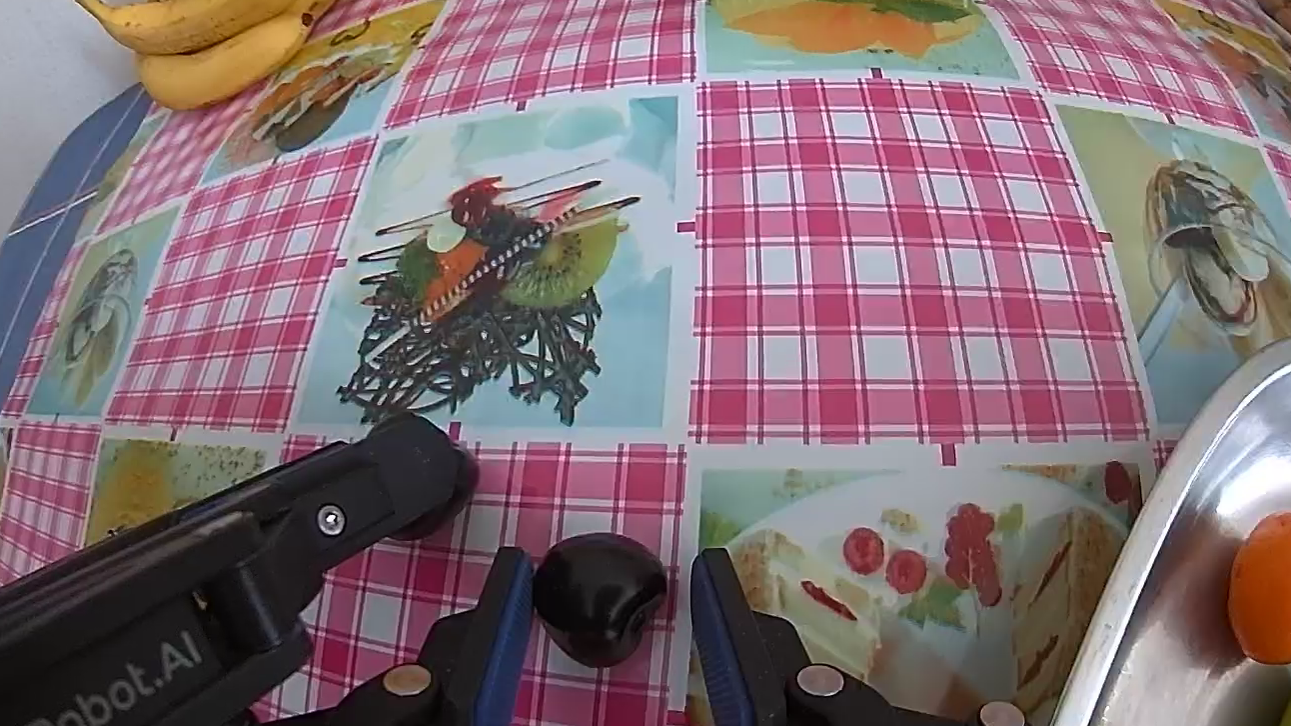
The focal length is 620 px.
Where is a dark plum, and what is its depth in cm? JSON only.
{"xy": [600, 598], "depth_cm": 11.3}
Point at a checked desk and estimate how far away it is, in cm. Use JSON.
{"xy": [875, 257], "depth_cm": 14.8}
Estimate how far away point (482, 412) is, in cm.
15.9
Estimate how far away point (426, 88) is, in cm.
22.4
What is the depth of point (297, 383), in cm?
18.1
